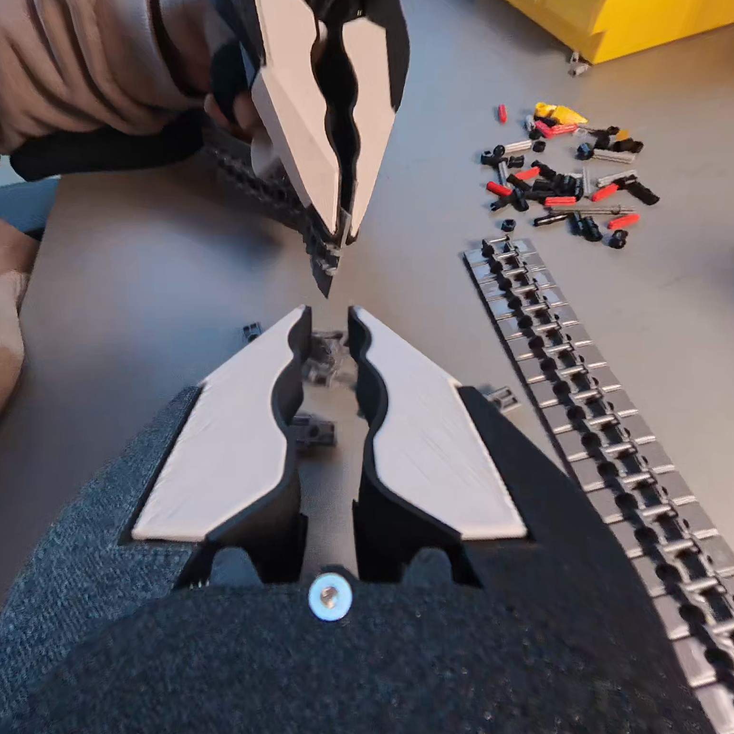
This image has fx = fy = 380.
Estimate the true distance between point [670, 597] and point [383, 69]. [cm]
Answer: Roughly 23.3 centimeters
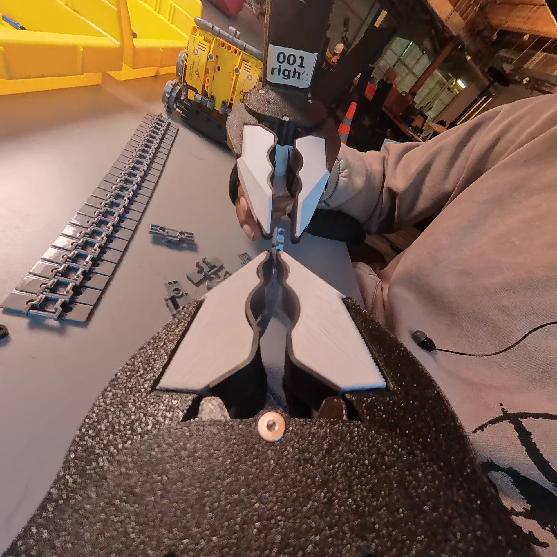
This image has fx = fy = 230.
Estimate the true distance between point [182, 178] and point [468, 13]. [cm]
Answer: Roughly 717.9 centimeters
